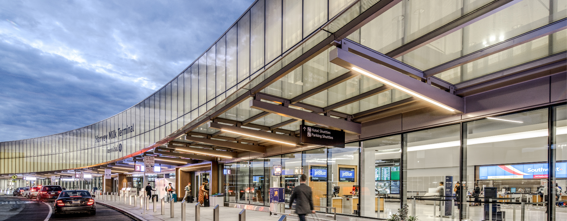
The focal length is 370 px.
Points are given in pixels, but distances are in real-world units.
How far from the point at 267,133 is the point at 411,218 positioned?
6.04m

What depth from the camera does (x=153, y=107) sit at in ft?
110

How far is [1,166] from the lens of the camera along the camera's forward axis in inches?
2948

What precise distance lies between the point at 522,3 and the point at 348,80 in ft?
13.0

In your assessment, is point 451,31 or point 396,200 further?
point 396,200

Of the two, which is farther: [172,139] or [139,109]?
[139,109]

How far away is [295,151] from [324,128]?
643 cm

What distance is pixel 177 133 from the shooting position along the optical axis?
16766 mm

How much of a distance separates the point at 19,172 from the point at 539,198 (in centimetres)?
8368

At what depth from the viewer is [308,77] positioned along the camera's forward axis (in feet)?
29.5

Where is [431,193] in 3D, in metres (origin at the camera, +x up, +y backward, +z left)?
(-4.59, -20.56, -8.14)

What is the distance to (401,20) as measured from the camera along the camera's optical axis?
7.13 meters

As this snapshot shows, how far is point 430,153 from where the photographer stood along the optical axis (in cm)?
2284

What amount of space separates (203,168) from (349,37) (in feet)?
77.6

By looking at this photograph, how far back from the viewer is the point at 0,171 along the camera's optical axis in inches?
2936

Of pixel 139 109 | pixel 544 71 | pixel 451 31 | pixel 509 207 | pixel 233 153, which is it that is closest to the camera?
pixel 451 31

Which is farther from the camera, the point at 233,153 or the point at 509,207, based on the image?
the point at 233,153

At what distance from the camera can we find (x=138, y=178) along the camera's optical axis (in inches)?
2018

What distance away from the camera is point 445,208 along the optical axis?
13508 millimetres

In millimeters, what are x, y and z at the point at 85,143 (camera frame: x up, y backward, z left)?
(-4954, -56062, 29790)

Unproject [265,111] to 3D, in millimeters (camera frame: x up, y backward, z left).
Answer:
(-43, -12008, 566)

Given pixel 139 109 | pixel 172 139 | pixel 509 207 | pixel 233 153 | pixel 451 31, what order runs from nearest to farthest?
1. pixel 451 31
2. pixel 509 207
3. pixel 172 139
4. pixel 233 153
5. pixel 139 109

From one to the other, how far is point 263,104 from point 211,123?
11.8 feet
